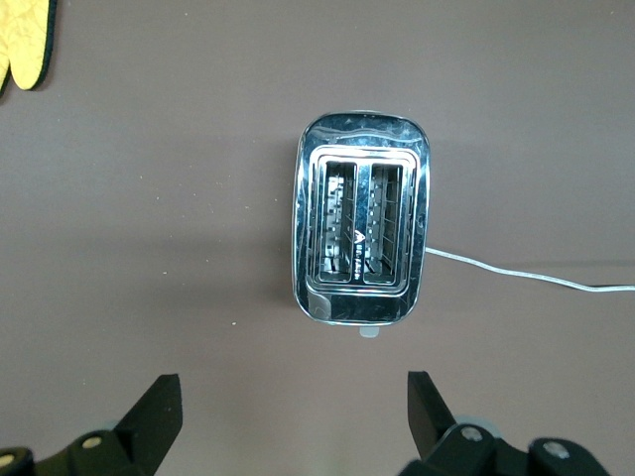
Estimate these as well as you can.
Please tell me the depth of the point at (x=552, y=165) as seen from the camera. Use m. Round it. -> The point at (x=552, y=165) has a depth from the camera of 0.61 metres.
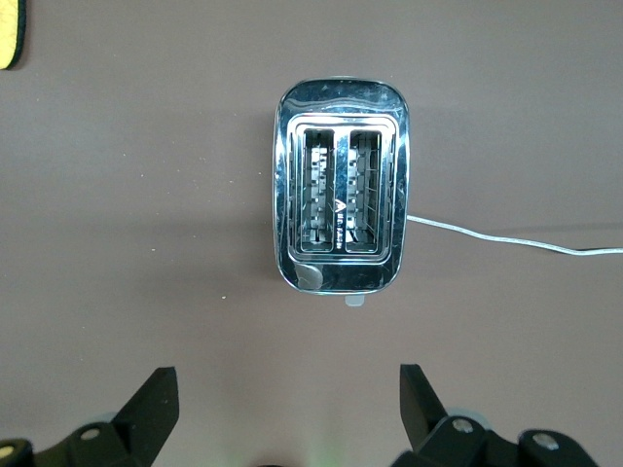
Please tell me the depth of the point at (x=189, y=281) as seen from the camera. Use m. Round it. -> The point at (x=189, y=281) has a depth from the camera of 0.63 metres.
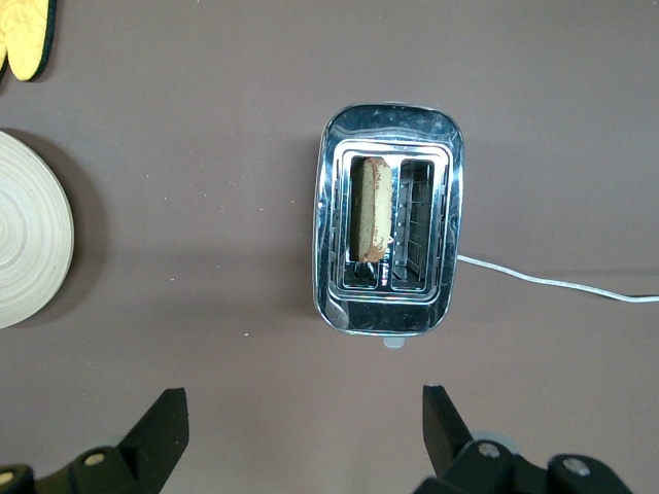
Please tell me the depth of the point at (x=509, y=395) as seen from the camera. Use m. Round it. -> The point at (x=509, y=395) has a depth from the camera of 0.63 metres.
